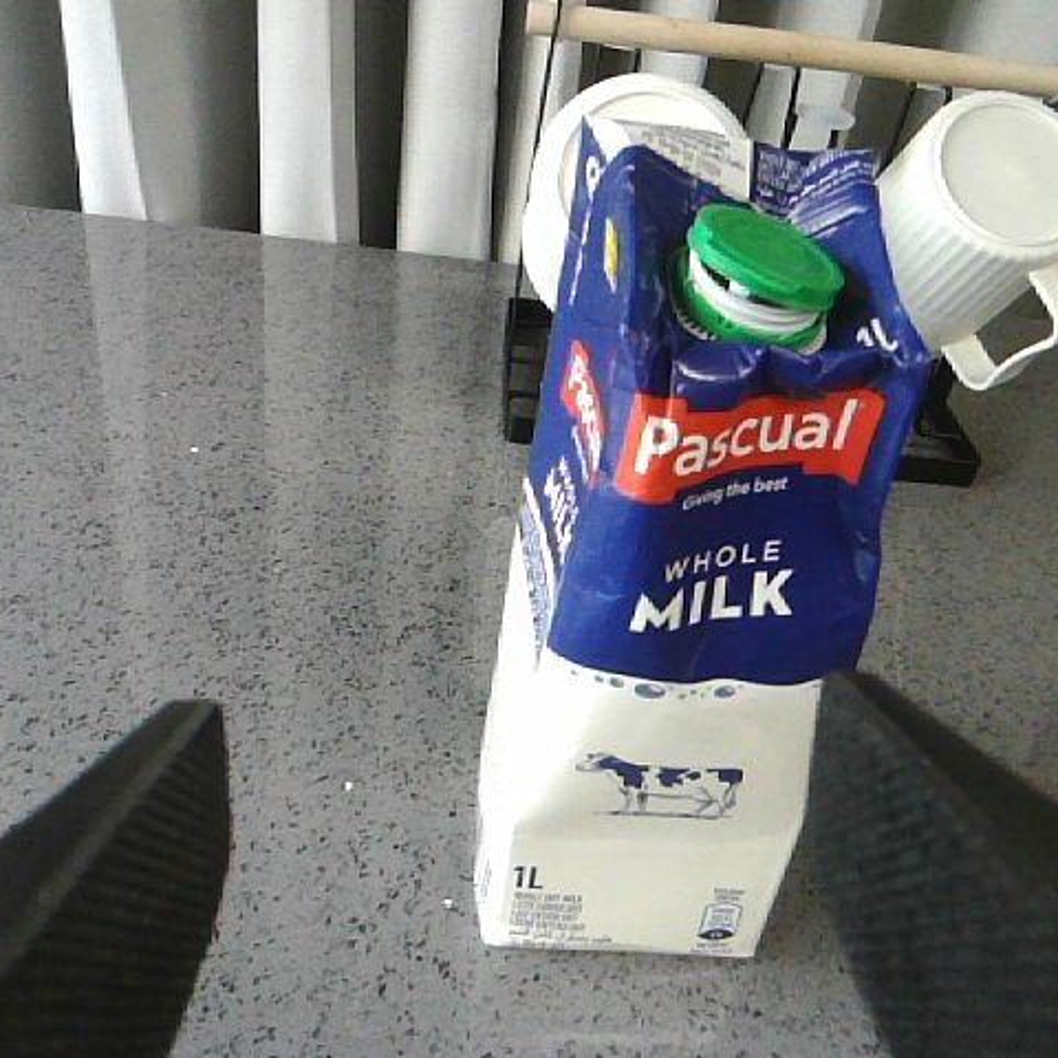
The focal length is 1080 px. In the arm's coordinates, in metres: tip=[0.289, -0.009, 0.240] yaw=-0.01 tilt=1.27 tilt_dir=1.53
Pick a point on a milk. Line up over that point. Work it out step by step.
Milk: pixel (691, 574)
Where the gripper would land: below the picture
Error right in the picture ~ 0.035 m
Error up in the picture ~ 0.085 m
Picture right, in the arm's axes = (cos(yaw), sin(yaw)) = (cos(-0.01), sin(-0.01)) = (1.000, -0.010)
Picture up, in the arm's axes = (-sin(yaw), cos(yaw)) = (0.010, 1.000)
Move = error right * picture right + error up * picture up = 0.035 * (1.000, -0.010) + 0.085 * (0.010, 1.000) = (0.036, 0.085) m
Target = tip + move = (0.289, -0.009) + (0.036, 0.085) = (0.325, 0.076) m
Length of the move = sqrt(0.036**2 + 0.085**2) = 0.092 m
Lined up before moving (within 0.02 m)? 0.092 >= 0.02, so no
